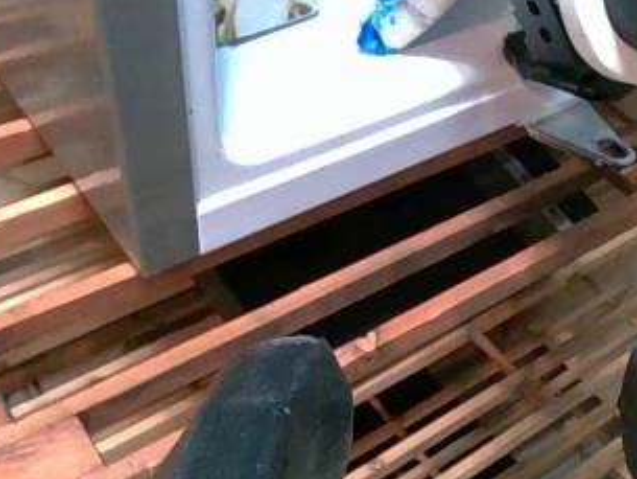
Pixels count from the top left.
[INFO] pixel (387, 331) z distance from camera: 31.4 cm
[INFO] relative depth pixel (537, 383) wrt pixel (120, 30): 30.2 cm
[INFO] pixel (391, 40) observed depth: 34.2 cm
[INFO] depth at pixel (462, 128): 35.9 cm
[INFO] camera distance pixel (222, 247) minus pixel (118, 59): 8.8 cm
[INFO] straight-line distance pixel (387, 331) to pixel (118, 59): 13.7 cm
